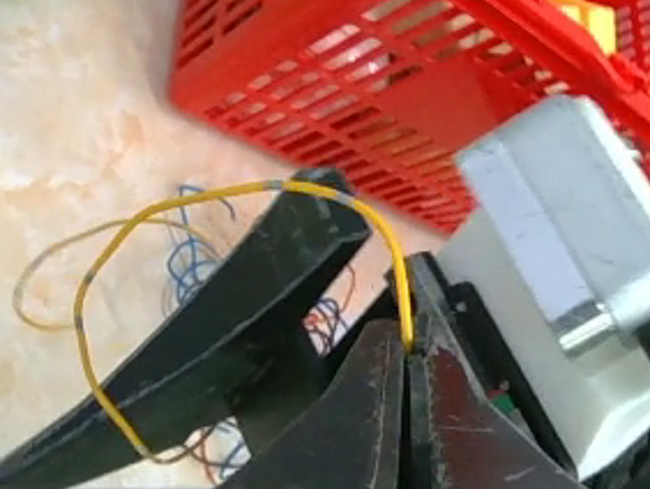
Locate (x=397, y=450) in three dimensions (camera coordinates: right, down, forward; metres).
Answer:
(0.007, 0.021, 0.092)

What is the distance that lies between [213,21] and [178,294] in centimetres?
15.6

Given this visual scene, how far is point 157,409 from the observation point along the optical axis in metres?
0.23

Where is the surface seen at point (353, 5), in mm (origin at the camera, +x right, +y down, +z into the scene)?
(13, -109, 409)

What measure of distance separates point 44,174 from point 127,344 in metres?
0.10

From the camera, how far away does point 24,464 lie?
218mm

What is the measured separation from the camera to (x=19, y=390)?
1.443 ft

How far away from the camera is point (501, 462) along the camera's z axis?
8.6 centimetres

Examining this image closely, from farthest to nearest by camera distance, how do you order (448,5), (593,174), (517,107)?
(517,107), (448,5), (593,174)

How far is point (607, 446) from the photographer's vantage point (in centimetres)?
18.7

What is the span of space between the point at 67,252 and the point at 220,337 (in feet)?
0.94

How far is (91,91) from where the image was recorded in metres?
0.51

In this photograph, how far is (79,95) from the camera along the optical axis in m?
0.50

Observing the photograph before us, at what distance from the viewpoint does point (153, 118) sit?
0.54m

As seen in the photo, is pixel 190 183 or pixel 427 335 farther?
pixel 190 183

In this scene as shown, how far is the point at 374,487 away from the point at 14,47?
456 millimetres

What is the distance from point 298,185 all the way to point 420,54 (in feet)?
0.85

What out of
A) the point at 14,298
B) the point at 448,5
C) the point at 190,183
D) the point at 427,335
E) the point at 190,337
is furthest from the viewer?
the point at 190,183

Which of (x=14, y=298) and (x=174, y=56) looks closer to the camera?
(x=14, y=298)

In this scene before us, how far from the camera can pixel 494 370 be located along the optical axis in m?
0.20

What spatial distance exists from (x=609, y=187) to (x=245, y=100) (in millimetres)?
373

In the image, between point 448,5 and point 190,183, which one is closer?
point 448,5

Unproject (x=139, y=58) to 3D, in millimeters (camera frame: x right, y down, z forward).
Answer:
(-109, -110, 540)
